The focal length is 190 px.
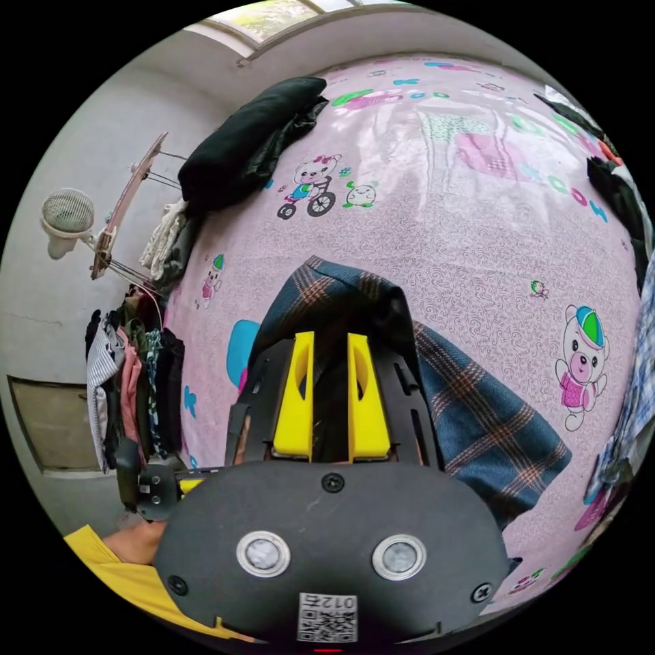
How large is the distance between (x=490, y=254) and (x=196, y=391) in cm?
69.7

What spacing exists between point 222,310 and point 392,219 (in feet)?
1.336

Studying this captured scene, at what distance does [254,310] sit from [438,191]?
379 millimetres

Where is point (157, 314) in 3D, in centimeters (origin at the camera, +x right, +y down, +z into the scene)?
(-80.9, -8.9, 68.1)

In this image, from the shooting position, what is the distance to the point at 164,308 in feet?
2.300

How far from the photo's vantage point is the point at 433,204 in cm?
21.1

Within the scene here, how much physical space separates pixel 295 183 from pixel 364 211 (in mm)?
216

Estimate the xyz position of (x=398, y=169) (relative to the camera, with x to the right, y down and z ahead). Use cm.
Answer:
(11.9, -27.8, 24.1)

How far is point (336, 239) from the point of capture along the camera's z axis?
0.283 m

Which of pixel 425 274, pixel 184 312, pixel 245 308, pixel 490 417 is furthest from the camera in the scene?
pixel 184 312

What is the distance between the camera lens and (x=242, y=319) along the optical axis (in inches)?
14.70

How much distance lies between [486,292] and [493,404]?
126 mm

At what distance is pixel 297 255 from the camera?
0.320 m

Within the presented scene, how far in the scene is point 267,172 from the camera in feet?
1.280

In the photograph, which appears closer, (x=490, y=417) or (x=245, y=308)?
(x=490, y=417)

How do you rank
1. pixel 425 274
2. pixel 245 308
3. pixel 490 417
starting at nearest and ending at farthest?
pixel 490 417 < pixel 425 274 < pixel 245 308

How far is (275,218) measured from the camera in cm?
36.6

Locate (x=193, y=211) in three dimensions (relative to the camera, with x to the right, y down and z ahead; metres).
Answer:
(-0.522, -0.469, 0.535)

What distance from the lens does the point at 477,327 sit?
7.00 inches

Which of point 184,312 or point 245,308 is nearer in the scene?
point 245,308

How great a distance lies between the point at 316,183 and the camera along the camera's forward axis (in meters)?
0.324

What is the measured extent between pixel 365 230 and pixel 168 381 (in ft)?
2.279

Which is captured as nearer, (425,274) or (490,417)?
(490,417)
